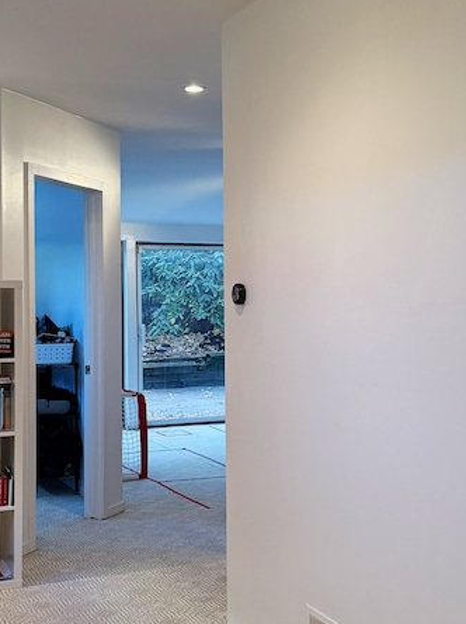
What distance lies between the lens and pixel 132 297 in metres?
10.8

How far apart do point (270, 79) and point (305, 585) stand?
70.7 inches

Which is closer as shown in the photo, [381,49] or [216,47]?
[381,49]

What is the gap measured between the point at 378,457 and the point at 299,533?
1.92ft

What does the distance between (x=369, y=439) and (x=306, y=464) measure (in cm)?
41

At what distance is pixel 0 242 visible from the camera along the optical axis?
191 inches

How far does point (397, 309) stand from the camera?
257 centimetres

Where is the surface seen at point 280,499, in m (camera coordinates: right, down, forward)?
(0.17, 0.68, 3.23)

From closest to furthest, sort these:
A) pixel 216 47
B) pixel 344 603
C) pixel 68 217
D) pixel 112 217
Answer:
pixel 344 603, pixel 216 47, pixel 112 217, pixel 68 217

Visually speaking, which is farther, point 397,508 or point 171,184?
point 171,184

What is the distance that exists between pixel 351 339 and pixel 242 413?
2.86 ft

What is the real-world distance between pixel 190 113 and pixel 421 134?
125 inches

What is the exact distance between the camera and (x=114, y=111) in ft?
17.8

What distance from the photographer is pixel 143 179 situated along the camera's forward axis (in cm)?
803

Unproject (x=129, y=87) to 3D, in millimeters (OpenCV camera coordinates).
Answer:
(-539, -1161, 4802)

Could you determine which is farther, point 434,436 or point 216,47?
point 216,47

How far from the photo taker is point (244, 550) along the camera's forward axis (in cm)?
350

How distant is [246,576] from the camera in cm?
349

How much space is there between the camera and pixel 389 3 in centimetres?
265

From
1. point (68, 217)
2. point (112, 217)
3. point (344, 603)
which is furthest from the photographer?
point (68, 217)

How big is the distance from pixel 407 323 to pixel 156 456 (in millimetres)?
6426

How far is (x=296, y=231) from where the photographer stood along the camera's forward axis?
3.13 metres

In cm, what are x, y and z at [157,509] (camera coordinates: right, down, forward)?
(-52, 136, 614)
